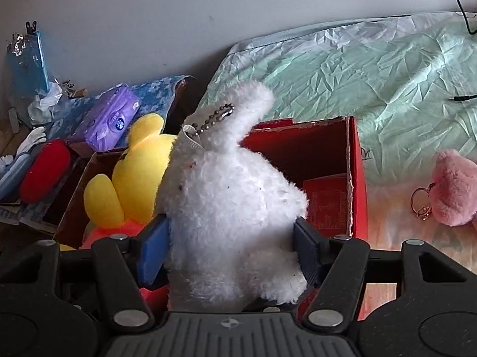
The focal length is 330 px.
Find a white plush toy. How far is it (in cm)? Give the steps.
Position in the image: (232, 210)
Edge pixels: (216, 106), (246, 305)
Size in pixels = √((246 - 216)² + (305 - 106)²) = 201 px
Real size ≈ 8.0 cm
Distance = focal length × real size / size in pixels = 330 × 8.0 / 201 = 13.1 cm
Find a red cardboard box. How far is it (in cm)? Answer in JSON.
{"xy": [323, 148], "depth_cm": 27.2}
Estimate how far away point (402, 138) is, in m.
0.36
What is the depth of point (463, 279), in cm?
6.2
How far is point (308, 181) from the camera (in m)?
0.28
